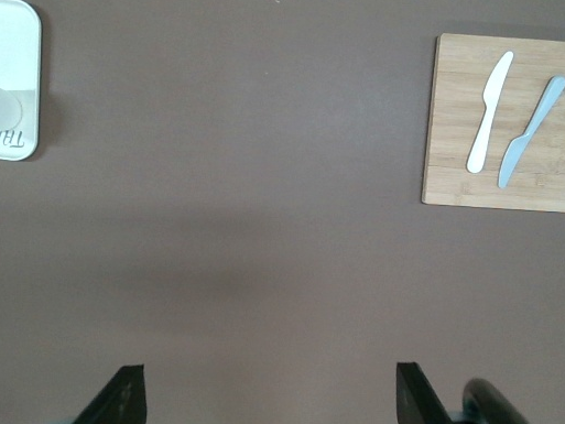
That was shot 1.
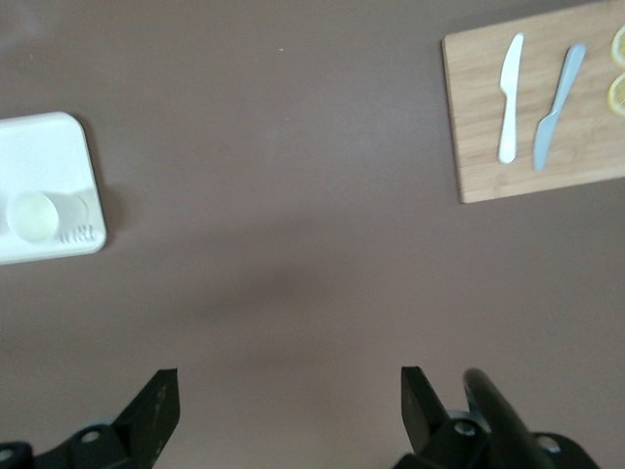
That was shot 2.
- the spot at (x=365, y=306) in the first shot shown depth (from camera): 25.6in.
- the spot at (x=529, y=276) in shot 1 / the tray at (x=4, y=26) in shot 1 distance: 33.2in.
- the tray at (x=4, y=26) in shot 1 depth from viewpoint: 23.7in.
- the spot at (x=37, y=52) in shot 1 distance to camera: 23.9in.
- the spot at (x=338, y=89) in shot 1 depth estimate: 24.0in.
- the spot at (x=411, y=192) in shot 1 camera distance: 24.6in.
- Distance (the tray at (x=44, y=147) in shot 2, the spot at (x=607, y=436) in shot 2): 40.7in.
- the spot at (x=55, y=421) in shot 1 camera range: 27.0in.
